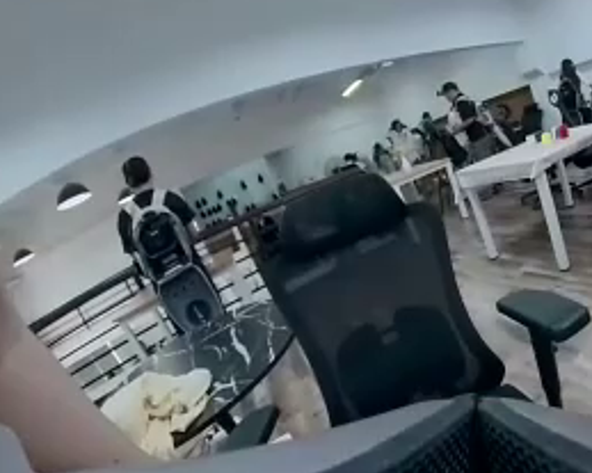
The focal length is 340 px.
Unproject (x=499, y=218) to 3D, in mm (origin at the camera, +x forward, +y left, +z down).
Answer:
(3723, -2461, -226)

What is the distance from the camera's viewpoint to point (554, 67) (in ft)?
15.202

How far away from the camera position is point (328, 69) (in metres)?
4.600

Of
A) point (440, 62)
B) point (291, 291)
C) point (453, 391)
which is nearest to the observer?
point (453, 391)

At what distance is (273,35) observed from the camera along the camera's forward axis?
14.562ft

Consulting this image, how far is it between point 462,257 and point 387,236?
8.372 ft

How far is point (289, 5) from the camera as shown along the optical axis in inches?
172.60

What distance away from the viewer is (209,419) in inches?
39.48

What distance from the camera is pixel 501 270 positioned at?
2.467 metres

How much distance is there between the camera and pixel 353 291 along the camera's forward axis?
106.1cm

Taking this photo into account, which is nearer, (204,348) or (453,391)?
(453,391)

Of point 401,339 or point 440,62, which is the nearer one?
point 401,339

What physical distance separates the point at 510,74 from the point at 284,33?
15.320 ft

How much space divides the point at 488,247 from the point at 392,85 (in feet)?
15.724

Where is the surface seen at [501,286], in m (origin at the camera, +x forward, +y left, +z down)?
(2.247, -1.503, 0.408)

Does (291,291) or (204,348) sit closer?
(291,291)

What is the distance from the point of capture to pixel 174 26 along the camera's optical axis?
4.227 metres

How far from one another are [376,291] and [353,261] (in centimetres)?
11.6

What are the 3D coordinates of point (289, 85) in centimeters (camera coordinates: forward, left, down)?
(471.2, 19.6, -203.0)

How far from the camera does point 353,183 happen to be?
3.554ft

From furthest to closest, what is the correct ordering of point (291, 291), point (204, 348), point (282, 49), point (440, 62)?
point (440, 62) > point (282, 49) > point (204, 348) > point (291, 291)

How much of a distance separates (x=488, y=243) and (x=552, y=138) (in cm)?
115.5

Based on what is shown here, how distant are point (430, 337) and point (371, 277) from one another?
256mm
